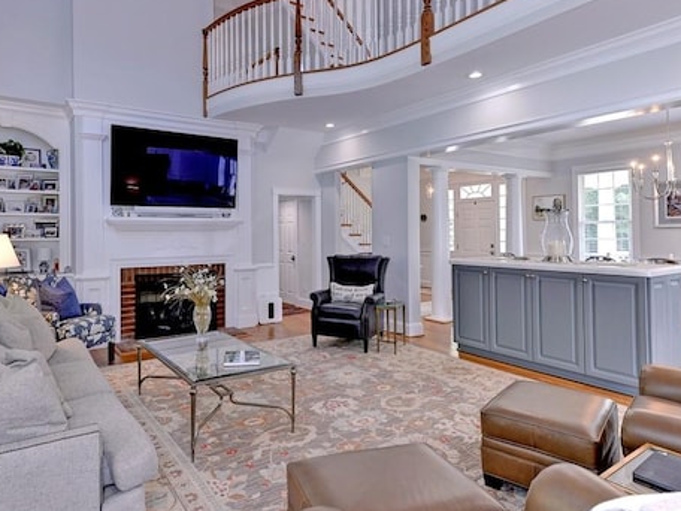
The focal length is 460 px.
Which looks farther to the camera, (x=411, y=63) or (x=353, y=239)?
(x=353, y=239)

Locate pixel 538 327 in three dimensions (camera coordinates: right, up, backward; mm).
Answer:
(1783, -653, -4479)

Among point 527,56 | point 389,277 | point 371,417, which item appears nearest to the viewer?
point 371,417

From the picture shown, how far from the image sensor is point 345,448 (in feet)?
9.42

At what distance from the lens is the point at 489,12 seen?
3652 mm

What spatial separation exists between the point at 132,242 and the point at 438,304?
14.6 ft

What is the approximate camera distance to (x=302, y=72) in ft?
16.3

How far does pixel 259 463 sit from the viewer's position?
2.68 m

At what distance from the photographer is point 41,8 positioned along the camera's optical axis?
4913mm

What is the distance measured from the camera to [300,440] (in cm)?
298

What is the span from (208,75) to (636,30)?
4.59 meters

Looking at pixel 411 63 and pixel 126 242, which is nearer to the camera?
pixel 411 63

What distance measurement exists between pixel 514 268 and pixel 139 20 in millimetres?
5208

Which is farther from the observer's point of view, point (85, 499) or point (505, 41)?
point (505, 41)

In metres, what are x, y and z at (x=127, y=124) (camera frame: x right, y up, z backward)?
(-2.62, 1.61, -5.33)

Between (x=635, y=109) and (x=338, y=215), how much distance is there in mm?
4419

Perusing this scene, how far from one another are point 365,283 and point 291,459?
122 inches

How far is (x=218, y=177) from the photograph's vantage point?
237 inches

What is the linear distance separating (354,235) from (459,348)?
3.41 meters

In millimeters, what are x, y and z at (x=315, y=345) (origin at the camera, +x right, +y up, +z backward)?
(-303, -1036, -5357)

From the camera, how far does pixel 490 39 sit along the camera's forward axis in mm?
3668

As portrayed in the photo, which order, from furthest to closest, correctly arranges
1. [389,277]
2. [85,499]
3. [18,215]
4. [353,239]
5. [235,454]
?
[353,239] > [389,277] > [18,215] > [235,454] > [85,499]

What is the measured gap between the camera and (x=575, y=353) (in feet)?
13.9
